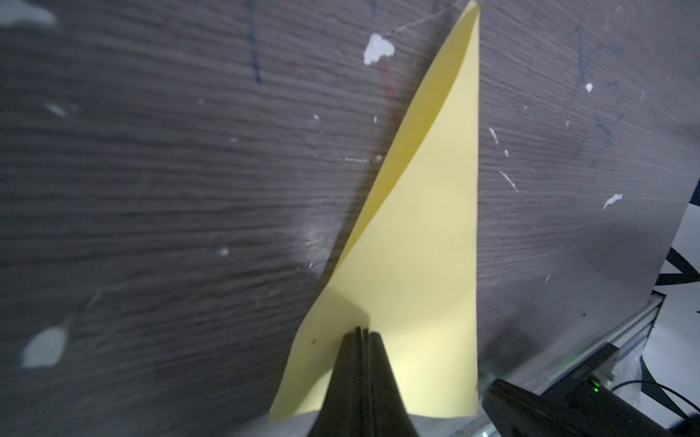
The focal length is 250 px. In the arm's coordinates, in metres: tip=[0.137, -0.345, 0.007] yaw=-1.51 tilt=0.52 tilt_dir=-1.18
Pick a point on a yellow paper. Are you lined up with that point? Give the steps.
Yellow paper: pixel (399, 288)
Spot straight below the gripper: (352, 351)
Offset right in the image ≈ 0.016 m
Offset up in the image ≈ 0.024 m
Image right, in the arm's axes = (cos(yaw), sin(yaw)) = (cos(-1.51), sin(-1.51)) = (0.061, -0.998)
Image up, in the arm's axes = (-sin(yaw), cos(yaw)) = (0.998, 0.061)
Move = offset right × image right + offset up × image up = 0.016 × (0.061, -0.998) + 0.024 × (0.998, 0.061) = (0.025, -0.015) m
New position = tip + move = (0.137, -0.345) + (0.025, -0.015) = (0.162, -0.360) m
Length of the move = √(0.025² + (-0.015)²) = 0.029 m
Lined up (within 0.02 m)? 0.029 ≥ 0.02, so no
